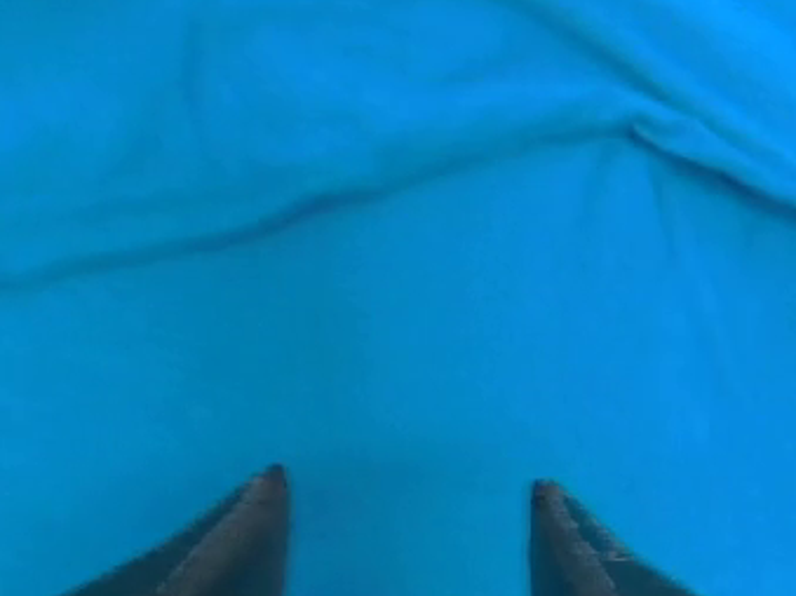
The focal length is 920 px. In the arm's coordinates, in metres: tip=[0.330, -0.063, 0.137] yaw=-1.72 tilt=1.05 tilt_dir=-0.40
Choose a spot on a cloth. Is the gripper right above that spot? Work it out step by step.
Cloth: pixel (95, 219)
Where the gripper would land: (250, 493)
Error right in the image ≈ -0.046 m
Error up in the image ≈ 0.074 m
Image right, in the arm's axes = (cos(yaw), sin(yaw)) = (cos(-1.72), sin(-1.72)) = (-0.149, -0.989)
Image up, in the arm's axes = (-sin(yaw), cos(yaw)) = (0.989, -0.149)
Move = error right * image right + error up * image up = -0.046 * (-0.149, -0.989) + 0.074 * (0.989, -0.149) = (0.080, 0.034) m
Goal = tip + move = (0.330, -0.063) + (0.080, 0.034) = (0.410, -0.029) m
Length of the move = sqrt(0.080^2 + 0.034^2) = 0.087 m
Lined up (within 0.02 m)? 0.087 >= 0.02, so no
